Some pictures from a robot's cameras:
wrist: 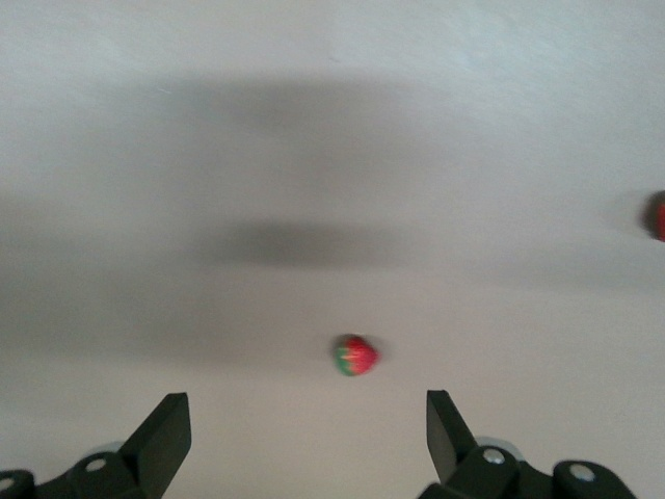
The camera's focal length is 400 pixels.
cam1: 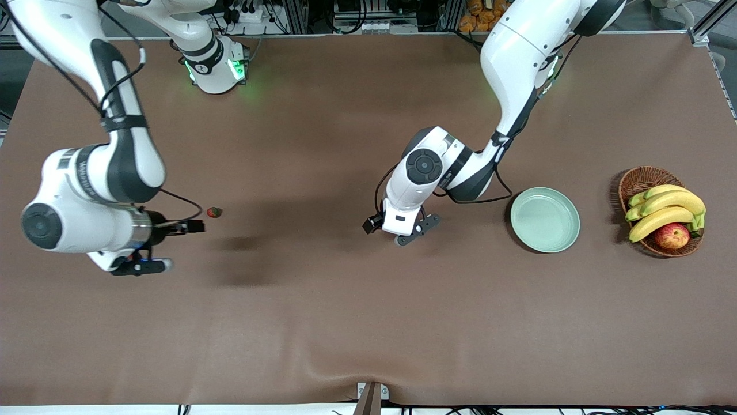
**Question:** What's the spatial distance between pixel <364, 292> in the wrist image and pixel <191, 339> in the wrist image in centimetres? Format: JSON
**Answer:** {"value_cm": 17.6}

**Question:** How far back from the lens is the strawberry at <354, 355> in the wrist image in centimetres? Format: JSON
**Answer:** {"value_cm": 34.3}

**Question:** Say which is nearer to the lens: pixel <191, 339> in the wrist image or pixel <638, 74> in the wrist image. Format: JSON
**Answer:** {"value": "pixel <638, 74> in the wrist image"}

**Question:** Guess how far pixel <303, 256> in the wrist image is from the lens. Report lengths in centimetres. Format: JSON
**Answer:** {"value_cm": 33.5}

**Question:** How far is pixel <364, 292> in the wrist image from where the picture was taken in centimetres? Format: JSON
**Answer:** {"value_cm": 34.1}

